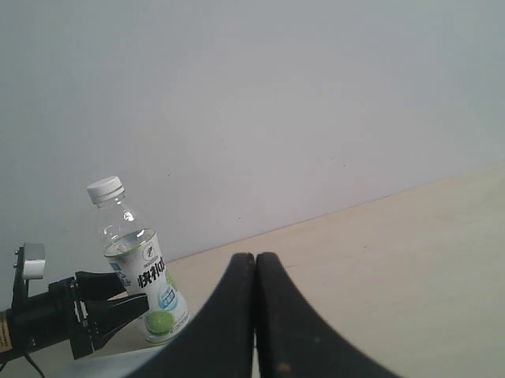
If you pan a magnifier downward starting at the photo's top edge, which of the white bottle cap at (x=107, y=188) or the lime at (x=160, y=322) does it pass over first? the white bottle cap
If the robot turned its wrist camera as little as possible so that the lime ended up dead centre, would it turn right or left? left
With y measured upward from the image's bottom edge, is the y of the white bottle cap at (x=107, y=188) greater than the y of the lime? yes
